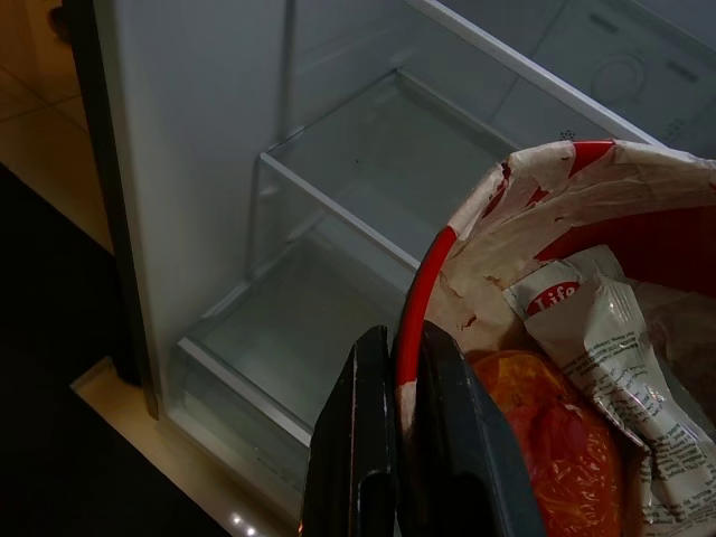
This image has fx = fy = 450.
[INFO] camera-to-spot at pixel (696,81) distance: 17.4 in.
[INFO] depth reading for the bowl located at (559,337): 4.9 in.
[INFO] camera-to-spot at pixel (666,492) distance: 4.6 in.
